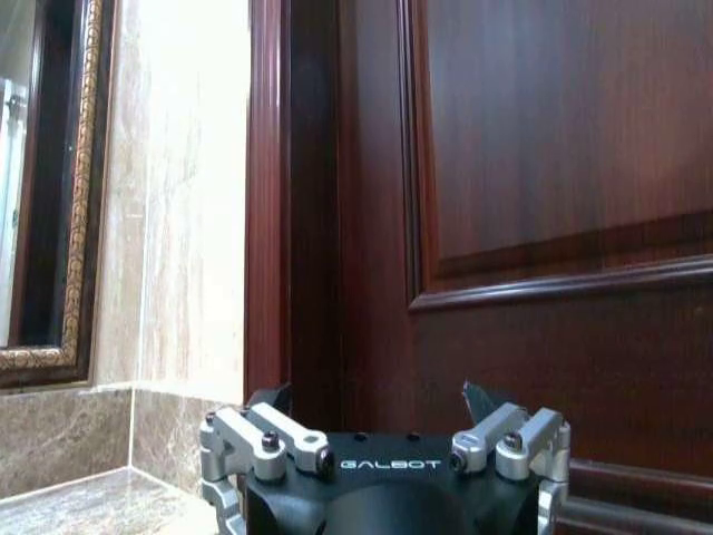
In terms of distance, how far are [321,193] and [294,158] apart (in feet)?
0.179

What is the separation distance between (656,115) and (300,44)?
429 millimetres

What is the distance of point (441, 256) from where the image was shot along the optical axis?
439 mm

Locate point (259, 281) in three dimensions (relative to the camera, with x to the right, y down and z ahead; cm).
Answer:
(-13.3, 0.6, 47.7)

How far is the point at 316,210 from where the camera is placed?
0.515 meters

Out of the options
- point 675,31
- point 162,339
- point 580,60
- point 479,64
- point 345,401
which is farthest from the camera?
point 162,339

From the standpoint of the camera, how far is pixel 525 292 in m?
0.377

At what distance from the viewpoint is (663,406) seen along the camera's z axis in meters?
0.303

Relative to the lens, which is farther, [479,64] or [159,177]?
[159,177]

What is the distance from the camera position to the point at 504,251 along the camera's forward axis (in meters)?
0.395

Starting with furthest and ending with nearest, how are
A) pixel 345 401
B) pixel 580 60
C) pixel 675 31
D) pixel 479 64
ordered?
pixel 345 401 > pixel 479 64 > pixel 580 60 > pixel 675 31

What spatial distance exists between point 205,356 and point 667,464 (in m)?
0.569

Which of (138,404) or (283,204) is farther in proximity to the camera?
(138,404)

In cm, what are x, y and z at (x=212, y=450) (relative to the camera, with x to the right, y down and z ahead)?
(-6.2, 5.5, 15.1)

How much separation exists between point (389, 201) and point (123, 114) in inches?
23.17

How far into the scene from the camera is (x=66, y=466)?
598mm

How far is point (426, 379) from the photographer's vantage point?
436 mm

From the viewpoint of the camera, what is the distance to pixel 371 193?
1.680ft

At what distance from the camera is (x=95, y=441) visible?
0.631 meters

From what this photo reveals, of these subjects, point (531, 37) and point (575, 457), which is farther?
point (531, 37)

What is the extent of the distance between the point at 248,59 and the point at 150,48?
1.431 ft

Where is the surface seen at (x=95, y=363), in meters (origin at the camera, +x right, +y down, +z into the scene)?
(-0.475, 0.119, 0.644)

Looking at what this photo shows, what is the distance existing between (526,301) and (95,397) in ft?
2.326
